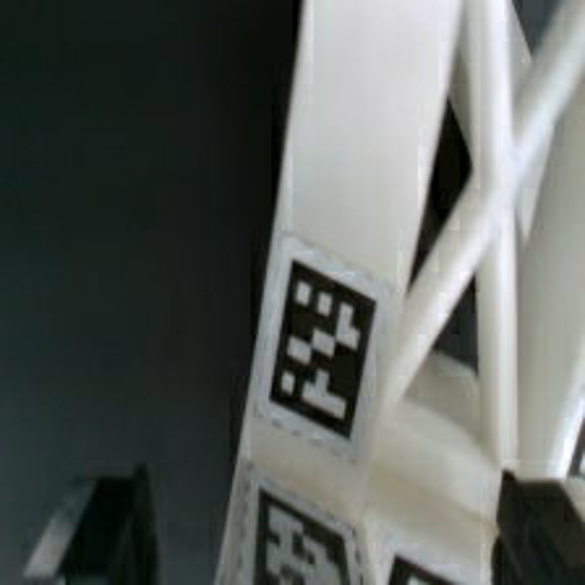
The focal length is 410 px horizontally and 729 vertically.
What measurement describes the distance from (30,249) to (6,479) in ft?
0.23

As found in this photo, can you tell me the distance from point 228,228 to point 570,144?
0.434 ft

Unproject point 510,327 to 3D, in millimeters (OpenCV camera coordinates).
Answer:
(51, 5, 98)

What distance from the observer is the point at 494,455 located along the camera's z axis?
0.10 m

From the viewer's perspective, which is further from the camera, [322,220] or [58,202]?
[58,202]

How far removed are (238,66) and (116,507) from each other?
0.425 feet

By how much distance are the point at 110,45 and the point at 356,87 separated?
136 millimetres

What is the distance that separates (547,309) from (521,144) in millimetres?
24

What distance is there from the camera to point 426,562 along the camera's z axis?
9.6 cm

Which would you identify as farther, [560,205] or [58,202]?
[58,202]

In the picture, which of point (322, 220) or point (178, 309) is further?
point (178, 309)

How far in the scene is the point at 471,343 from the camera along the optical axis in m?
0.19

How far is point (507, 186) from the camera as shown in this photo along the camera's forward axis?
93 millimetres

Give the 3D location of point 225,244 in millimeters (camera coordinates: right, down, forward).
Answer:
(-33, -11, 190)

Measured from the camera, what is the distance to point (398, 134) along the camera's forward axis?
8.4 centimetres

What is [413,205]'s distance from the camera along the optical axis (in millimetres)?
86

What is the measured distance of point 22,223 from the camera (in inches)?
7.42

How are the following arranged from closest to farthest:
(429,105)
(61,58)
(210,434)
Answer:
(429,105) < (61,58) < (210,434)

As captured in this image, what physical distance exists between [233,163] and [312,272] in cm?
10.6

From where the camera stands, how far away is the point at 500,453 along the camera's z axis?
3.97 inches

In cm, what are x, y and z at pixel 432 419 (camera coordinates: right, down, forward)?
(3.3, 1.8, 10.1)

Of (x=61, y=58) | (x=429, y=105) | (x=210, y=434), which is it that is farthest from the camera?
(x=210, y=434)

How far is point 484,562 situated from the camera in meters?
0.10
